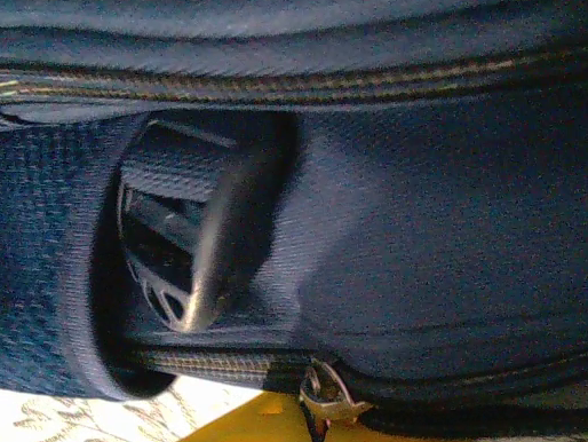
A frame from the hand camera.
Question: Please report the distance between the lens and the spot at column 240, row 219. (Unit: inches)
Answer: 2.5 in, roughly.

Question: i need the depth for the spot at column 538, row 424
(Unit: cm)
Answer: Somewhere near 6.7 cm.

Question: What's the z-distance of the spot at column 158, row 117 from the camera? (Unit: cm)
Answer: Somewhere near 6.8 cm.

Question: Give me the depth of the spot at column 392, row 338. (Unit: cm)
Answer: The spot at column 392, row 338 sits about 6.9 cm away.

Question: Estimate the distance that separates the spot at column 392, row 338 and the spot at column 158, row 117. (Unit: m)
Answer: Straight line: 0.049 m.

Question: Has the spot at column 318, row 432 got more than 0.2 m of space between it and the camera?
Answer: no

